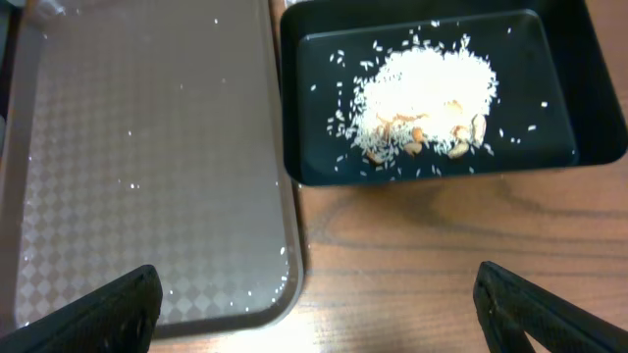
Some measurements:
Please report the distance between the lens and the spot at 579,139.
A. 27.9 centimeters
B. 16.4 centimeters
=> A
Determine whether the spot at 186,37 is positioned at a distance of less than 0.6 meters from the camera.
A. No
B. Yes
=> B
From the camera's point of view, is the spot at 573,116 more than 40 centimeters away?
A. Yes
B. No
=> B
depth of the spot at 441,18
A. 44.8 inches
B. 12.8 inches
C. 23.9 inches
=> B
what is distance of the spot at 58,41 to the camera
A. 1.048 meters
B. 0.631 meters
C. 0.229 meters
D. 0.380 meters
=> D
